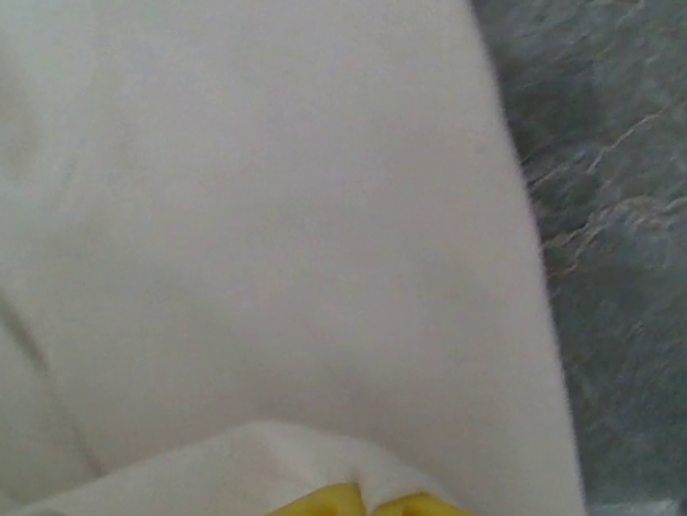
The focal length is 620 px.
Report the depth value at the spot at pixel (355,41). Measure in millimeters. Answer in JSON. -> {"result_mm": 124}
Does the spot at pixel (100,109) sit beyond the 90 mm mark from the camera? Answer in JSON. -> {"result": true}
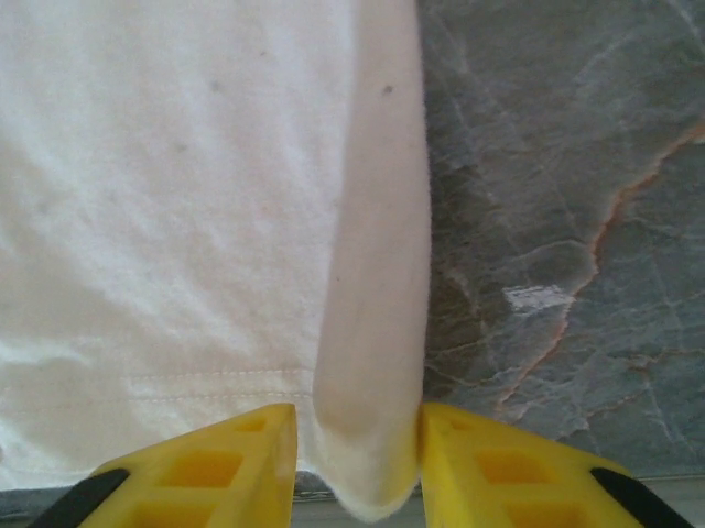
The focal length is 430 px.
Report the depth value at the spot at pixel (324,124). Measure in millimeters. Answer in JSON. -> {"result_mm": 88}
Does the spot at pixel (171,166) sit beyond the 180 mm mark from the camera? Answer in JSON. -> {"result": false}
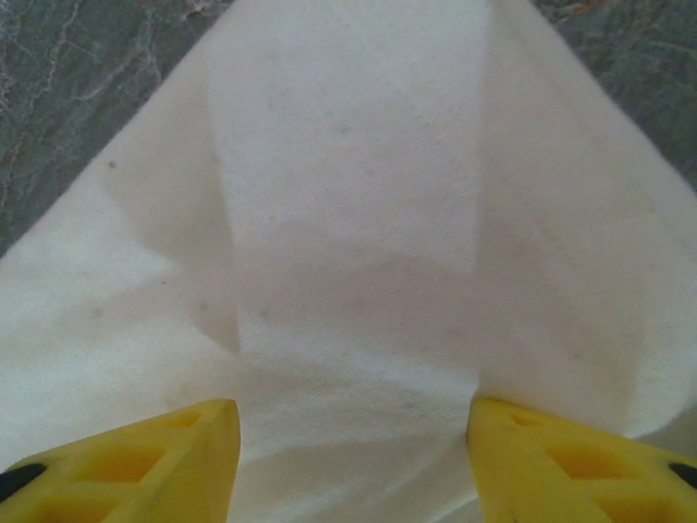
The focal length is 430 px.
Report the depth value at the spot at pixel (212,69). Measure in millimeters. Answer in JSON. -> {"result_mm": 95}
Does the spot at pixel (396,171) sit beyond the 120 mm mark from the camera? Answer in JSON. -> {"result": false}
